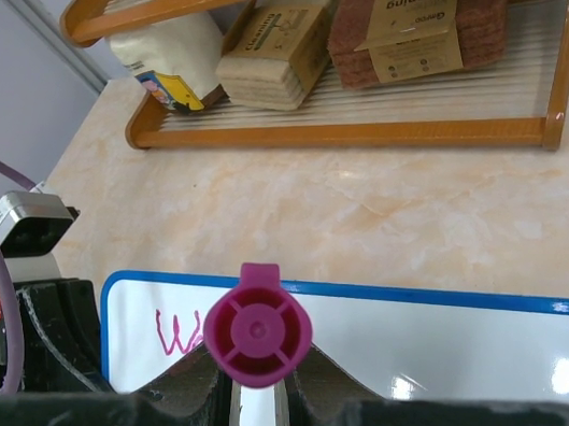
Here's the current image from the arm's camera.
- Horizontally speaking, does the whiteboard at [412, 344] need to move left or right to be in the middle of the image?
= left
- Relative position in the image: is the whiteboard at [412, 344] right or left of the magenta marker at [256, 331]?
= right
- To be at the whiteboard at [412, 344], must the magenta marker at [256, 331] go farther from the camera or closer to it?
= farther
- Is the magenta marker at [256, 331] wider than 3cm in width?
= No
